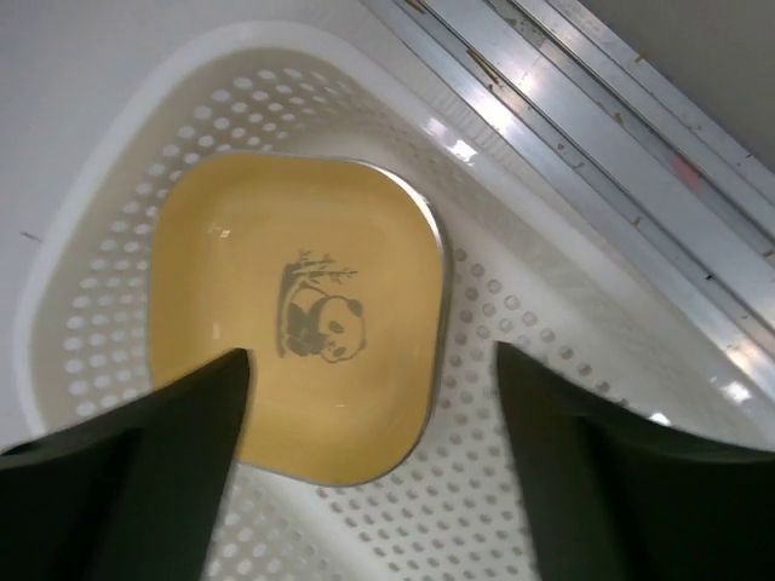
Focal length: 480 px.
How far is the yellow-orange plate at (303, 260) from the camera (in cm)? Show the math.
Actual size ≈ 14.1 cm
Edges: (285, 473), (307, 159)
Size in pixels = √((307 - 285)² + (473 - 159)²) = 315 px
Distance = focal length × actual size / size in pixels = 480 × 14.1 / 315 = 21.5 cm
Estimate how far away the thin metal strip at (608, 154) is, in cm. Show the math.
Actual size ≈ 1.9 cm
Edges: (598, 165), (626, 135)
Size in pixels = √((626 - 598)² + (165 - 135)²) = 41 px
Distance = focal length × actual size / size in pixels = 480 × 1.9 / 41 = 22.2 cm
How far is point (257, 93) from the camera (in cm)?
20.5
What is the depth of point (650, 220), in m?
0.240
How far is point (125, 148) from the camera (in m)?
0.193
